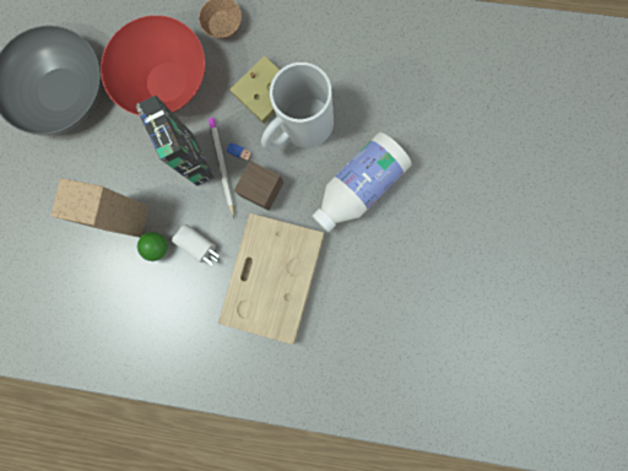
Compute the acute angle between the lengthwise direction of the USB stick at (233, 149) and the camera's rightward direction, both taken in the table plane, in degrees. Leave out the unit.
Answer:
24
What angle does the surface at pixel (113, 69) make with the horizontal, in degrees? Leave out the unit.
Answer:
60
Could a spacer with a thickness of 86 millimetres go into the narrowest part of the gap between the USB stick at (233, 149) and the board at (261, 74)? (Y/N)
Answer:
N.
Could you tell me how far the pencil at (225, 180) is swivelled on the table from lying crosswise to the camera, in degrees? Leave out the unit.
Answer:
76
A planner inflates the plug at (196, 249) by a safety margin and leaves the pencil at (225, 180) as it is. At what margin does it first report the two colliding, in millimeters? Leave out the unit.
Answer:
44
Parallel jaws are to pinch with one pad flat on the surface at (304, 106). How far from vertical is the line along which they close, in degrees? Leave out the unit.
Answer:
1
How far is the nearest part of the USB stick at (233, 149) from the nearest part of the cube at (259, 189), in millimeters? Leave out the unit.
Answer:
13
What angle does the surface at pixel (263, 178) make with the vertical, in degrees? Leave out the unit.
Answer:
90
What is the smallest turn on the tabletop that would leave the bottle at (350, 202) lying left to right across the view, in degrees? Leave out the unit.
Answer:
45
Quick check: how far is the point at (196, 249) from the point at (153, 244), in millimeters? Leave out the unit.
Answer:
55
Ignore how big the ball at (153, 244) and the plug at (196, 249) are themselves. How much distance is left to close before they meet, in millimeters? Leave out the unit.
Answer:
8
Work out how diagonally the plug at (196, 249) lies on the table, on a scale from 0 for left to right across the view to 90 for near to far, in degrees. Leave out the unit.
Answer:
37
